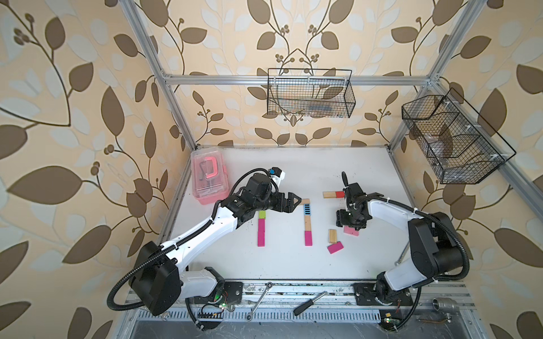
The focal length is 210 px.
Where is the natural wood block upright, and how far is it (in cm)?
(307, 218), 93.5 cm
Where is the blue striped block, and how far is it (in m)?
(307, 209), 0.956 m
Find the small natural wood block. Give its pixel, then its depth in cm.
(332, 232), 88.6 cm
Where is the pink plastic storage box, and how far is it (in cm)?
(210, 182), 96.9 cm
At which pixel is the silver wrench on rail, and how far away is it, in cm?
(249, 317), 70.2 cm
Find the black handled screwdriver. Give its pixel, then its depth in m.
(304, 306), 0.722 m
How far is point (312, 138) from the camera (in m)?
1.22
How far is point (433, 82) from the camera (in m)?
0.90
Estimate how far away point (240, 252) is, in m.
1.11
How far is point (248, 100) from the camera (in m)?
1.02
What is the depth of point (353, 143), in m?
1.26
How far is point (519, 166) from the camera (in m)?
0.60
